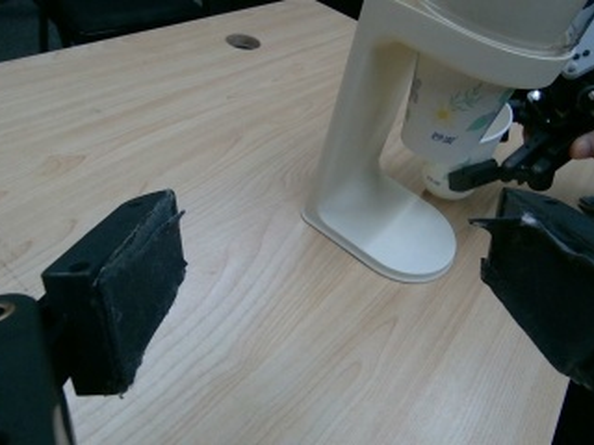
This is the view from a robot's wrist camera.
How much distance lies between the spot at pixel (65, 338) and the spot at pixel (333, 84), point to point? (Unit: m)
approx. 0.515m
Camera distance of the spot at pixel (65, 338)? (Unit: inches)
approx. 2.8in
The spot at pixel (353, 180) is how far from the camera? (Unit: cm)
approx. 36.0cm
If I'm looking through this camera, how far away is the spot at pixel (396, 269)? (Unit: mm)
approx. 322mm
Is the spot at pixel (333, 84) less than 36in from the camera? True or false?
true
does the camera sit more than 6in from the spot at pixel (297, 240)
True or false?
true
